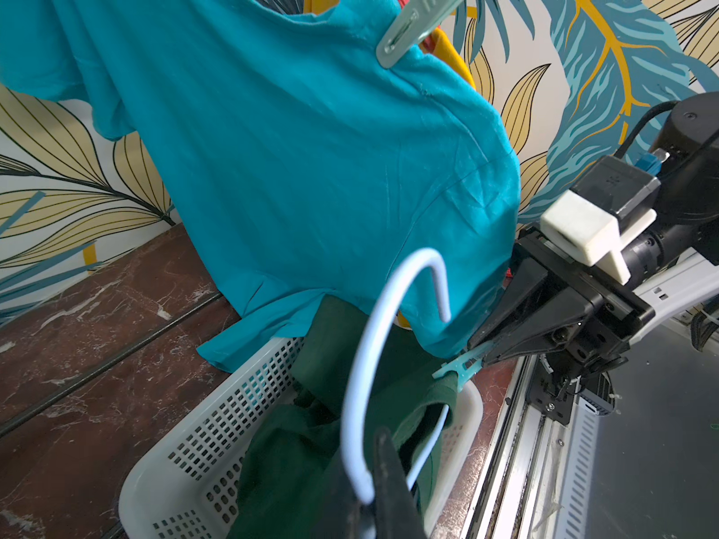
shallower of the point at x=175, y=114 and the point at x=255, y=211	point at x=175, y=114
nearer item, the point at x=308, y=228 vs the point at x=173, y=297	point at x=308, y=228
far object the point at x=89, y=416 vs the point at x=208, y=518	point at x=89, y=416
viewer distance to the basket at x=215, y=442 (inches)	14.8
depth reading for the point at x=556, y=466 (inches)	17.9
